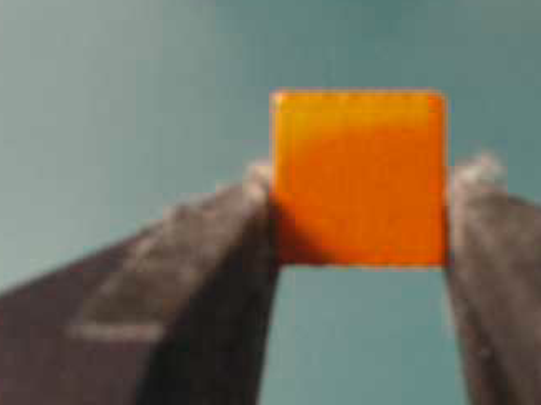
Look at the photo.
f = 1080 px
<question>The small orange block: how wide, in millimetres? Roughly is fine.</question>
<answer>Approximately 24 mm.</answer>
